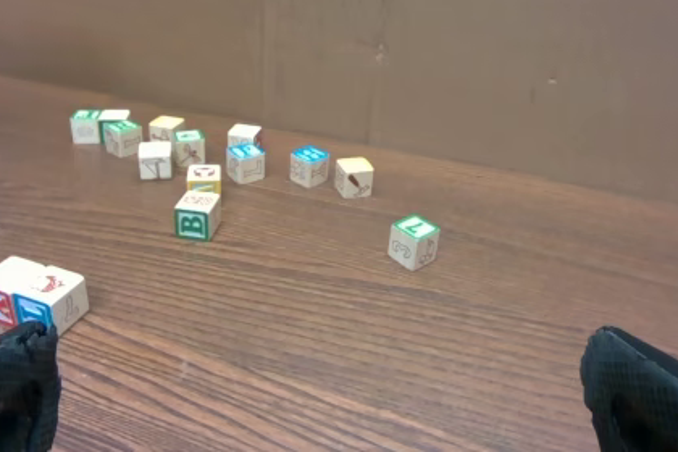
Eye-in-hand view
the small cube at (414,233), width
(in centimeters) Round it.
4
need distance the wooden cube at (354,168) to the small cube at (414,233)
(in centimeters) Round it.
12
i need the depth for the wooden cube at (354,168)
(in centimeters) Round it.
52
